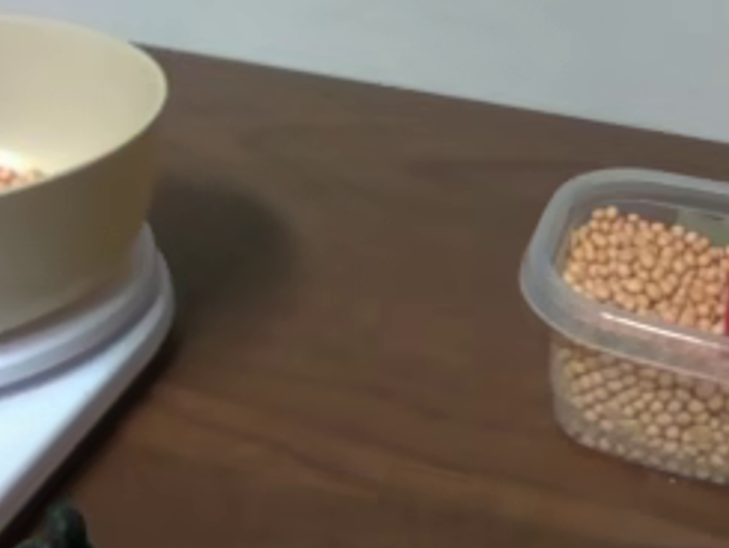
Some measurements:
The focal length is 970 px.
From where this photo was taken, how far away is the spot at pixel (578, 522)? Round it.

Approximately 32 cm

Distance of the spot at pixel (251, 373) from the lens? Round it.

Approximately 39 cm

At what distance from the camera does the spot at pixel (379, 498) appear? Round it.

Approximately 34 cm

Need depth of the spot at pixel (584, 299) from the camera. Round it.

Approximately 30 cm

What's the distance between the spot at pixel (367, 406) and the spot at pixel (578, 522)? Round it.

Approximately 9 cm

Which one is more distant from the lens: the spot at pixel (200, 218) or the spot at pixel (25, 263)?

The spot at pixel (200, 218)

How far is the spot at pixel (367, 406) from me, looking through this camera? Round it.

Approximately 37 cm

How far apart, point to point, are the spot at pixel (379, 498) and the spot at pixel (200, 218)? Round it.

Approximately 21 cm

